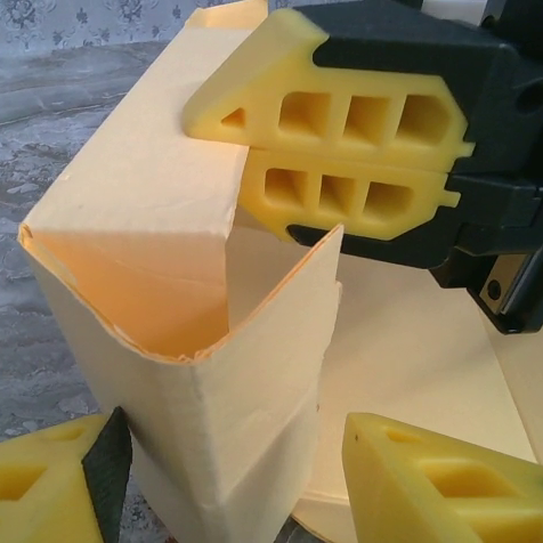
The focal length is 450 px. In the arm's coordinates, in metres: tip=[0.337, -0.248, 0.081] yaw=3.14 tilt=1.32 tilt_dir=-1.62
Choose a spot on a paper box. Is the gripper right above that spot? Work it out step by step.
Paper box: pixel (164, 224)
Where the gripper would land: (233, 438)
Error right in the image: about -0.018 m
Error up in the image: about 0.017 m
Image right, in the arm's axes = (cos(yaw), sin(yaw)) = (cos(3.14), sin(3.14)) = (-1.000, 0.002)
Image up, in the arm's axes = (-sin(yaw), cos(yaw)) = (-0.002, -1.000)
Move = error right * image right + error up * image up = -0.018 * (-1.000, 0.002) + 0.017 * (-0.002, -1.000) = (0.018, -0.017) m
Goal = tip + move = (0.337, -0.248) + (0.018, -0.017) = (0.355, -0.265) m
Length of the move = sqrt(0.018^2 + (-0.017)^2) = 0.025 m
Lined up (within 0.02 m)? 0.025 >= 0.02, so no
